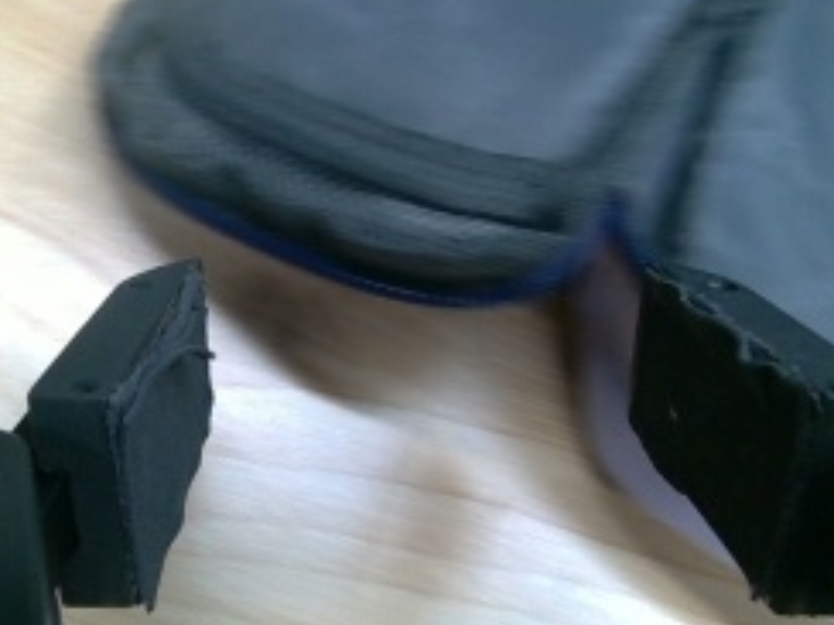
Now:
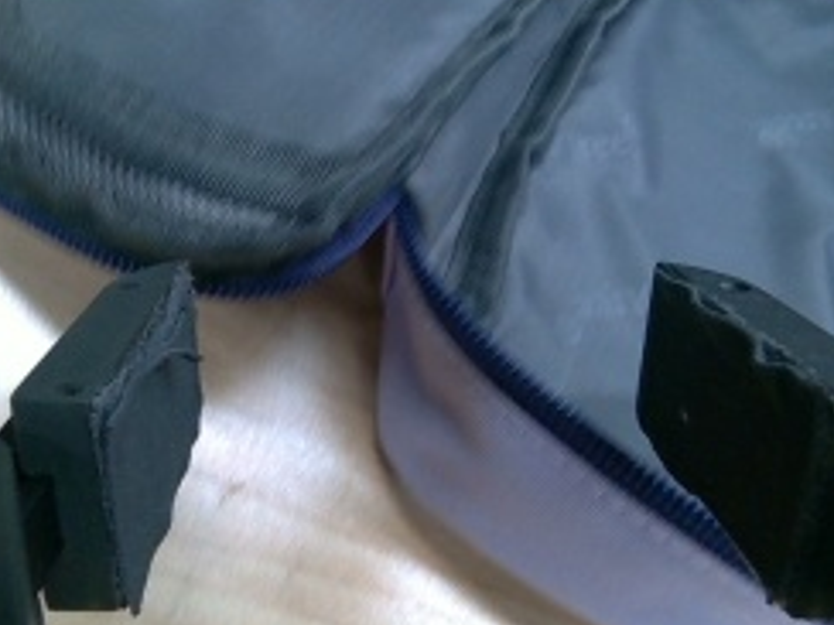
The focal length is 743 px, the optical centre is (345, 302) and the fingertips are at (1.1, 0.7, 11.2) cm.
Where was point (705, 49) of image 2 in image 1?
out of view
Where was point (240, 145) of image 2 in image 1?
[452, 156]
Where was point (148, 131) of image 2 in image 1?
[360, 149]
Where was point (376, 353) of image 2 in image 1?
[572, 355]
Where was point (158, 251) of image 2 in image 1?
[394, 266]
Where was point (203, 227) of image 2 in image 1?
[436, 240]
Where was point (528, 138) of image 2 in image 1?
[701, 135]
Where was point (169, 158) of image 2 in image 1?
[385, 174]
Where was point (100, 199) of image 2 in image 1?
[324, 219]
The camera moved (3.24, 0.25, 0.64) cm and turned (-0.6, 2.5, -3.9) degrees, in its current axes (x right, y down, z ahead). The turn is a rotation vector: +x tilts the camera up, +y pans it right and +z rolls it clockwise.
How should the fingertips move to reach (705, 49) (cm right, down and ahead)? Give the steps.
Match in image 1: out of view, so can't triangulate
Estimated depth ≈ 21.6 cm
Right of the camera = (x - centre x) × depth / focal length = (705 - 345) × 21.6 / 743 = 10.5 cm
Down from the camera = (y - centre y) × depth / focal length = (49 - 302) × 21.6 / 743 = -7.4 cm
From the fingertips = (right, down, depth) - fingertips = (10.5, -7.4, 21.6) - (1.1, 0.7, 11.2) = (9.4, -8.1, 10.4) cm
Is that point where the fingertips would close? no
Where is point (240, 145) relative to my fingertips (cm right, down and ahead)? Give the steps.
Match in image 1: (452, 156)
Lens distortion: small
Corrected for the turn = (452, 156) rotated by (0.6, -2.5, 3.9) degrees = (429, 155)
Parallax in x = 429 - 240 = 189 px
Pixels from centre = 429 - 345 = 84 px
Depth = (focal length × move right - pixels from centre × move ahead) / parallax = (743 × 3.24 - 84 × 0.64) / 189 = (2407.32 - 53.76) / 189 = 2353.56 / 189 = 12.5 cm
Right of the camera = (x - centre x) × depth / focal length = (240 - 345) × 12.5 / 743 = -1.8 cm
Down from the camera = (y - centre y) × depth / focal length = (145 - 302) × 12.5 / 743 = -2.6 cm
From the fingertips = (right, down, depth) - fingertips = (-1.8, -2.6, 12.5) - (1.1, 0.7, 11.2) = (-2.9, -3.3, 1.3) cm
Is that point where the fingertips would close? no
